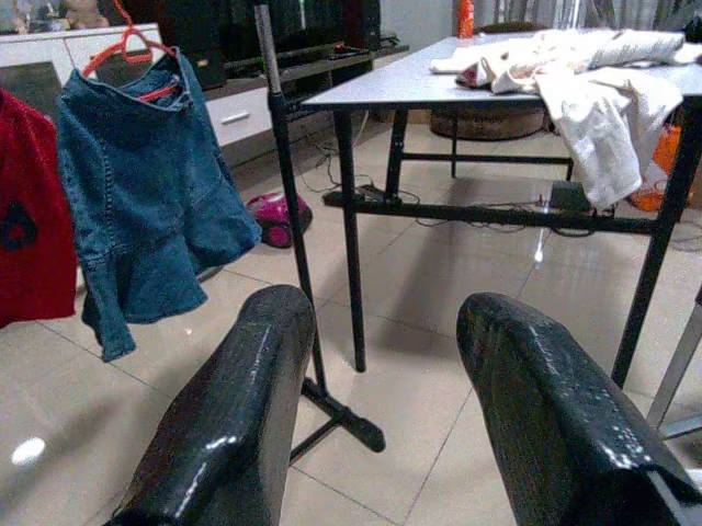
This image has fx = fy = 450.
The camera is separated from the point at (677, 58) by 0.831 m.
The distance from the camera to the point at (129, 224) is 0.601 m.
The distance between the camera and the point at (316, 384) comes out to 1.056 m.
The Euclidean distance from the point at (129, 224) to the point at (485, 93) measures 0.587 m.
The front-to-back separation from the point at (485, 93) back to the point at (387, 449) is 0.191 m.
